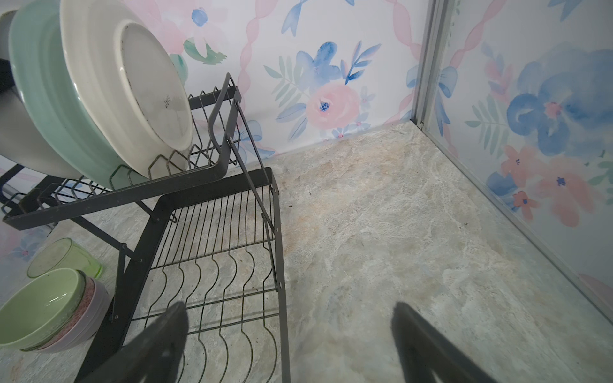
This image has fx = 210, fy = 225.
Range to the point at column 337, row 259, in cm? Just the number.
37.8
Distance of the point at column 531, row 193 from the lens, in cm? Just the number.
36.4
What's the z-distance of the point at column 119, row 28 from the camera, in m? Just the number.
0.206
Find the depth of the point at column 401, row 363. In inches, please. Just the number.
3.4
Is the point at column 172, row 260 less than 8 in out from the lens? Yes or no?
no
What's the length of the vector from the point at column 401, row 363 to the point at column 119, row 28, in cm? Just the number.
32.0
